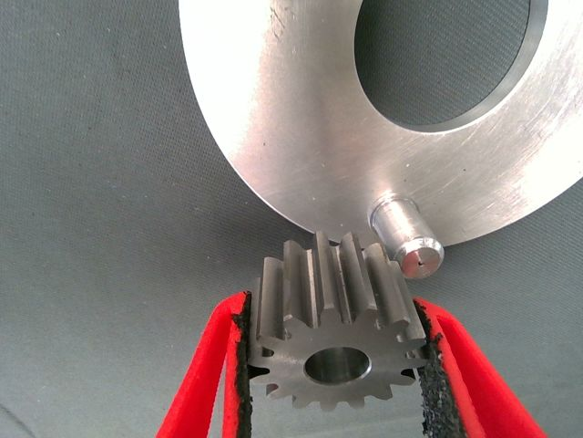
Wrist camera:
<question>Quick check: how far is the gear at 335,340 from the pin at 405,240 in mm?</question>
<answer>Approximately 37 mm</answer>
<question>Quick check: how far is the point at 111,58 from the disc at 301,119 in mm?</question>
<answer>Approximately 53 mm</answer>
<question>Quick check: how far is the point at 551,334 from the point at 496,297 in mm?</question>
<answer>Approximately 45 mm</answer>
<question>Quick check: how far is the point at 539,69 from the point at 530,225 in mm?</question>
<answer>Approximately 61 mm</answer>
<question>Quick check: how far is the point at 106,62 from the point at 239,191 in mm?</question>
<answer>Approximately 51 mm</answer>
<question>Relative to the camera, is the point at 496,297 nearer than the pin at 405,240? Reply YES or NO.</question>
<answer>NO</answer>
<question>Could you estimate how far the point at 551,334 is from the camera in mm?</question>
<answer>Approximately 168 mm</answer>
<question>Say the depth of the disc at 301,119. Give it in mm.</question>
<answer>Approximately 99 mm</answer>
